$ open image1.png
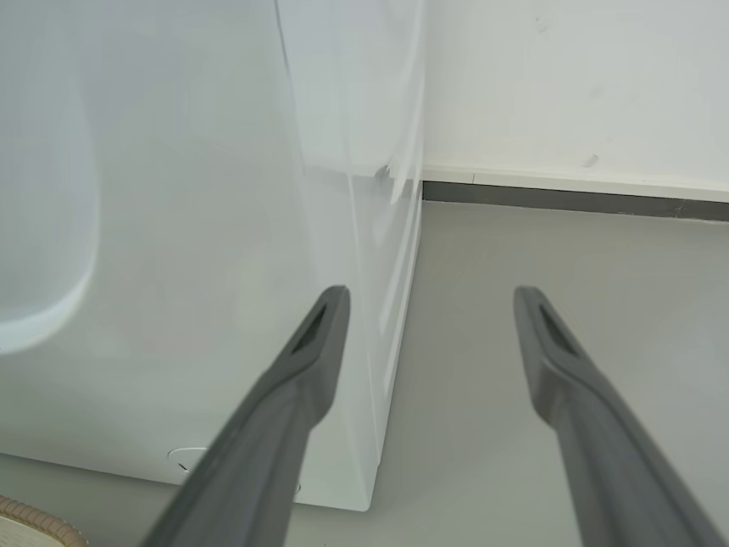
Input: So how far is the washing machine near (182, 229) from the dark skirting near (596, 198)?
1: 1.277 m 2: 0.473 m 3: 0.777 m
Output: 3
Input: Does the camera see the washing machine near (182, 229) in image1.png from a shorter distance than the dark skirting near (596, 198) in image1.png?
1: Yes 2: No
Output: 1
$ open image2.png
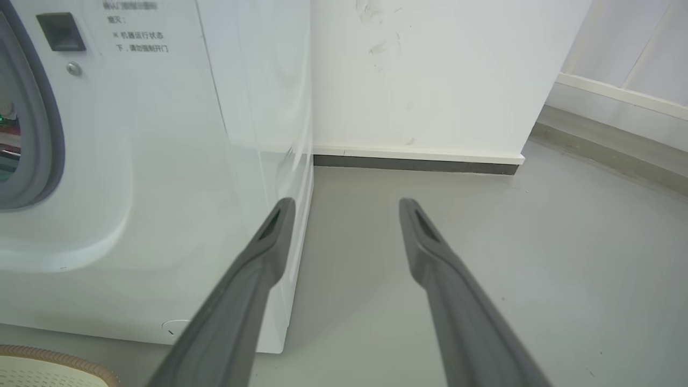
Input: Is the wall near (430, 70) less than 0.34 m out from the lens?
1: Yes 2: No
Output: 2
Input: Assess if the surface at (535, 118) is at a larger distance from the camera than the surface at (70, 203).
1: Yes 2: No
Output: 1
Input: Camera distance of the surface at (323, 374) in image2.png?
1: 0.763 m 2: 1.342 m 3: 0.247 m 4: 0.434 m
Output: 4
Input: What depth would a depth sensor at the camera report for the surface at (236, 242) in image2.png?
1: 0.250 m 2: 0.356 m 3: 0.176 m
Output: 1
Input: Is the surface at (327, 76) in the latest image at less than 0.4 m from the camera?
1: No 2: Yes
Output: 1
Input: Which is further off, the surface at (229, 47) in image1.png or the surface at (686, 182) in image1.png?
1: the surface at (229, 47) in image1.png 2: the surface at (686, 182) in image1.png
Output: 2
